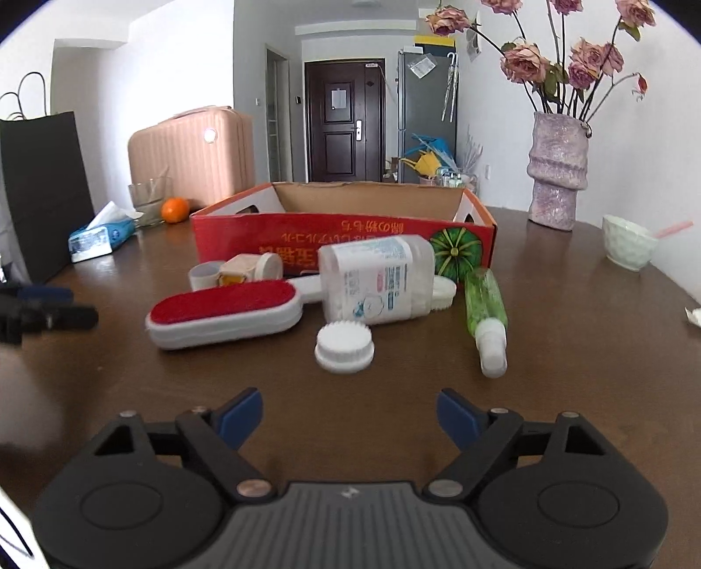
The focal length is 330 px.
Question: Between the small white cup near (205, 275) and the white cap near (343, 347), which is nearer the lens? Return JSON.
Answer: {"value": "white cap"}

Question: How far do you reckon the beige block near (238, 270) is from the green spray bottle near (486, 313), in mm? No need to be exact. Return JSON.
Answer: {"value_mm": 216}

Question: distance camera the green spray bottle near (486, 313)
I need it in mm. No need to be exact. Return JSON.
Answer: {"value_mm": 226}

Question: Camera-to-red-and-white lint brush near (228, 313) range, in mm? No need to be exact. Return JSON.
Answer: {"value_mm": 230}

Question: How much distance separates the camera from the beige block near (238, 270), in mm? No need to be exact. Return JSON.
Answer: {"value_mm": 286}

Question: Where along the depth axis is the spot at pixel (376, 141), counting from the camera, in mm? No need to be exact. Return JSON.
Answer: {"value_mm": 4248}

